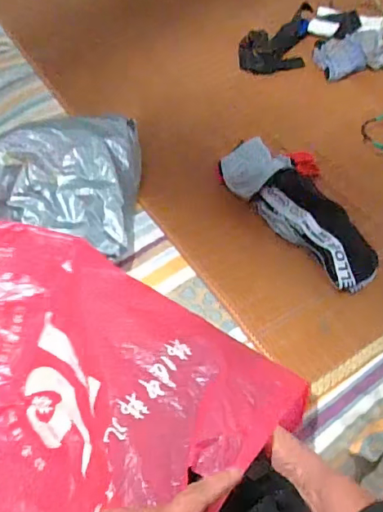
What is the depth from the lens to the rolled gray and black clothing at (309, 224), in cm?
88.7
